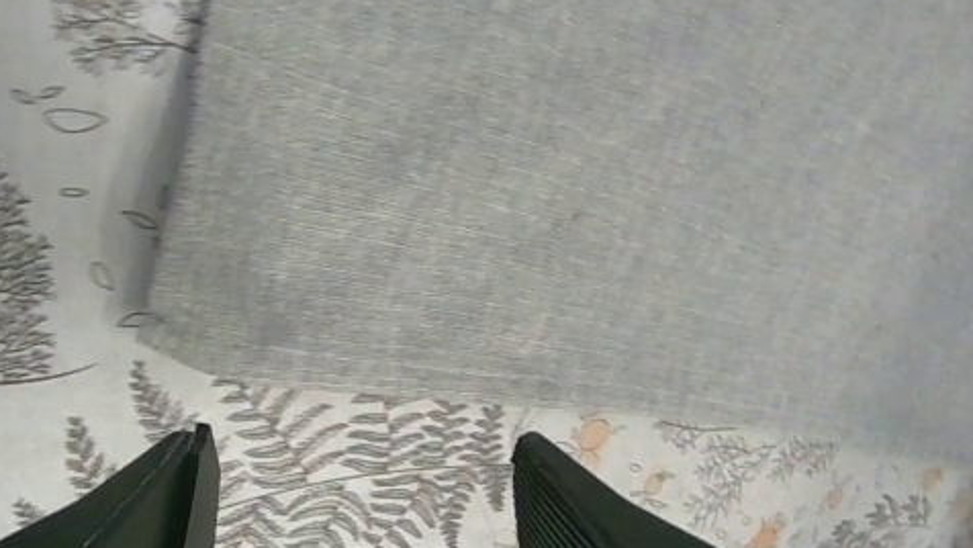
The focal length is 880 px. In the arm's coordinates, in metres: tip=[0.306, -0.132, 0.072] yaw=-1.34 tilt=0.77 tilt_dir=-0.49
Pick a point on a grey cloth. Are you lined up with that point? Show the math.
Grey cloth: pixel (689, 111)
Spot straight below the gripper: (210, 338)
Offset right in the picture ≈ 0.154 m
Offset up in the picture ≈ 0.045 m
Picture right, in the arm's axes = (cos(yaw), sin(yaw)) = (cos(-1.34), sin(-1.34)) = (0.229, -0.973)
Picture up, in the arm's axes = (-sin(yaw), cos(yaw)) = (0.973, 0.229)
Move = offset right × picture right + offset up × picture up = 0.154 × (0.229, -0.973) + 0.045 × (0.973, 0.229) = (0.079, -0.140) m
Target = tip + move = (0.306, -0.132) + (0.079, -0.140) = (0.385, -0.272) m
Distance to move = √(0.079² + (-0.140)²) = 0.161 m
Lined up (within 0.02 m)? 0.161 ≥ 0.02, so no
